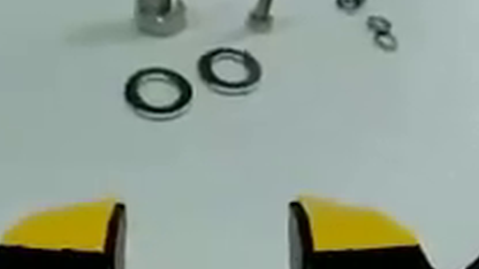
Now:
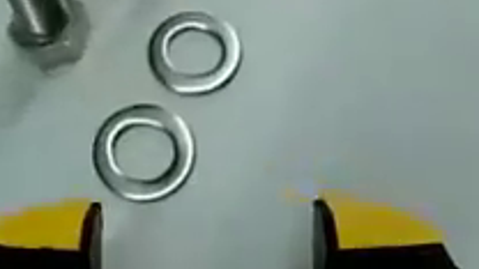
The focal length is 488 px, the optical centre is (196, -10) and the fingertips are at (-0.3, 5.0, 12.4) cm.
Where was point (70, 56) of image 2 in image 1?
[159, 32]
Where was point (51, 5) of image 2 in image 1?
out of view
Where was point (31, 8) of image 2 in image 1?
out of view
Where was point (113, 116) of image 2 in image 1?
[159, 70]
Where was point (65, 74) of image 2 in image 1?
[148, 40]
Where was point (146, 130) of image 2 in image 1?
[168, 85]
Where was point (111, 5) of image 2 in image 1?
[205, 26]
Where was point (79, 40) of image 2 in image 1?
[172, 28]
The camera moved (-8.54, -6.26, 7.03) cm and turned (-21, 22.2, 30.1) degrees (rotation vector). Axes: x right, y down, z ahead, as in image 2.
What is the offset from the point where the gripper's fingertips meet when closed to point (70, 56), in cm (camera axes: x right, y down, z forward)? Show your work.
In image 1: (159, 32)
Lens distortion: small
Corrected for the turn = (159, 32) rotated by (21, -22.2, -30.1) degrees = (-64, -79)
Disparity in y = -79 - 56 = -135 px
Pixels from centre = -79 - (-10) = -69 px
Depth = (focal length * move down - pixels from centre * move ahead) / disparity = (488 * (-6.26) - (-69) * 7.03) / (-135) = (-3054.88 - (-485.07)) / (-135) = -2569.81 / (-135) = 19.0 cm
Right of the camera ≈ -5.1 cm
Down from the camera ≈ 2.7 cm
From the fingertips = (right, down, depth) - fingertips = (-5.1, 2.7, 19.0) - (-0.3, 5.0, 12.4) = (-4.8, -2.3, 6.6) cm
Between the fingers? no
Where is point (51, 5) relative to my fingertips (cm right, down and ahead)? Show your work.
In image 1: out of view, so can't triangulate
Depth ≈ 16.8 cm
Right of the camera = (x - centre x) * depth / focal length = (51 - 196) * 16.8 / 488 = -5.0 cm
Down from the camera = (y - centre y) * depth / focal length = (5 - (-10)) * 16.8 / 488 = 0.5 cm
From the fingertips = (right, down, depth) - fingertips = (-5.0, 0.5, 16.8) - (-0.3, 5.0, 12.4) = (-4.7, -4.5, 4.4) cm
Between the fingers? no
